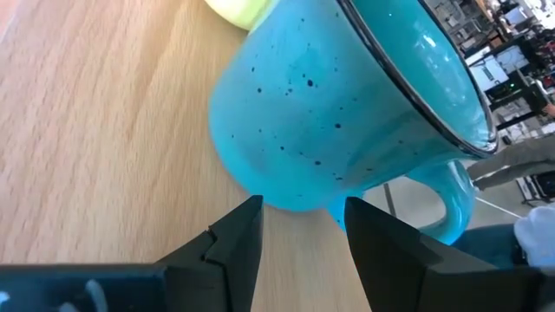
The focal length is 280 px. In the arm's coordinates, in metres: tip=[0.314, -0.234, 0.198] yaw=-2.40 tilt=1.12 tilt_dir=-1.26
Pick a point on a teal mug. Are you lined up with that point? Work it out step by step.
Teal mug: pixel (348, 103)
Spot straight below the gripper: (244, 236)
Offset right in the picture ≈ -0.013 m (measured in the arm's xy plane; from this camera angle, the point appears right of the landing spot)
Offset up in the picture ≈ 0.021 m
Picture right, in the arm's axes = (cos(yaw), sin(yaw)) = (cos(-2.40), sin(-2.40)) = (-0.737, -0.675)
Picture up, in the arm's axes = (-sin(yaw), cos(yaw)) = (0.675, -0.737)
Move = offset right · picture right + offset up · picture up = -0.013 · (-0.737, -0.675) + 0.021 · (0.675, -0.737) = (0.024, -0.007) m
Target = tip + move = (0.314, -0.234) + (0.024, -0.007) = (0.338, -0.241) m
Length of the move = √(0.024² + (-0.007)²) = 0.025 m
Lined up (within 0.02 m)? 0.025 ≥ 0.02, so no
